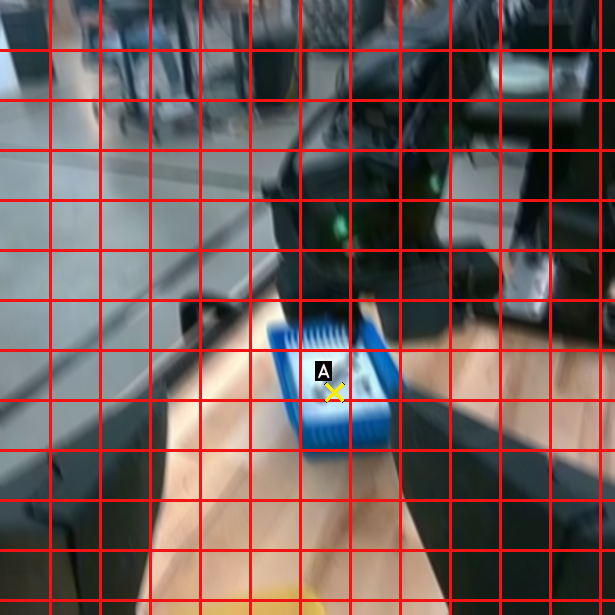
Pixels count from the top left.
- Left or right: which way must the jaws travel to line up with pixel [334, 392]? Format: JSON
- {"estimate": "right"}
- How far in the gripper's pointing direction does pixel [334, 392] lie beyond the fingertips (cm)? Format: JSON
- {"estimate_cm": 38.5}
